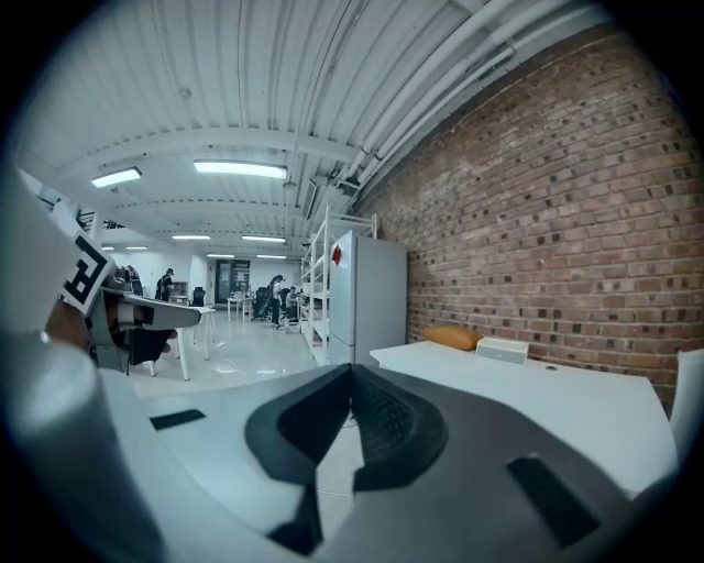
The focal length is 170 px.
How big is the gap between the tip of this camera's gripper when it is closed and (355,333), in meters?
1.116

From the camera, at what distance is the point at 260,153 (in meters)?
1.747

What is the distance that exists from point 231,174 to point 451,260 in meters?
3.337

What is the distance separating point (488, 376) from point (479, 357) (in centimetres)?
21.3

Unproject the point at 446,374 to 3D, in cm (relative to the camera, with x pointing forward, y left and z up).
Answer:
(58.5, -38.0, -37.9)

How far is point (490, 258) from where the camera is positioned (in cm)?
80.8

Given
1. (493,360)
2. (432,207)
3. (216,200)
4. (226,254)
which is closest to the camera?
(493,360)

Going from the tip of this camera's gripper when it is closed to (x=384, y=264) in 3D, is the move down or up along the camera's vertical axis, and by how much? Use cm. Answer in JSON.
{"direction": "up", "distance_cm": 20.4}

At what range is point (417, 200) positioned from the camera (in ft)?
4.521

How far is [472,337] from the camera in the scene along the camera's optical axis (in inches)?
29.96

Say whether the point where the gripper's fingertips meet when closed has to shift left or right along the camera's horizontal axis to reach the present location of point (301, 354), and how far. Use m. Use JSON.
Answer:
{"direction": "left", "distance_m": 0.864}

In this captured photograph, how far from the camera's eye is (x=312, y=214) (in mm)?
3131

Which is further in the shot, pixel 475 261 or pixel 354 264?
pixel 354 264

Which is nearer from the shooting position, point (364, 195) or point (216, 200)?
point (364, 195)

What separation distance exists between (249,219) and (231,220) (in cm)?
54.0

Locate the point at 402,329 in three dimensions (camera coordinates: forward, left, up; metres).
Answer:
(1.371, -0.411, -0.398)

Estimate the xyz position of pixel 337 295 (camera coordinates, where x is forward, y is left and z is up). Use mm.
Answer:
(1386, 146, -101)

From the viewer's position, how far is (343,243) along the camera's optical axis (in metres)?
1.296

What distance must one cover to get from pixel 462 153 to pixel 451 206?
42.3 cm

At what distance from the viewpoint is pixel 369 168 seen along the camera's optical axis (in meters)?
1.710

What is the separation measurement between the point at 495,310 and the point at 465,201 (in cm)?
73.3

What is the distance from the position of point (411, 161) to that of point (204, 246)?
5846mm

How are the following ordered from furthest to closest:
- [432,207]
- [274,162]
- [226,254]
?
1. [226,254]
2. [274,162]
3. [432,207]

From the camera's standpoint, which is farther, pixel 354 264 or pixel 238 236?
pixel 238 236

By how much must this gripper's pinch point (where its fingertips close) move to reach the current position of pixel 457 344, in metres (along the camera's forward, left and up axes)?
(0.711, -0.587, -0.295)

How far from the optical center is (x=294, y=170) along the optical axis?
2203 mm

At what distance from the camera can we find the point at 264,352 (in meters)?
2.485
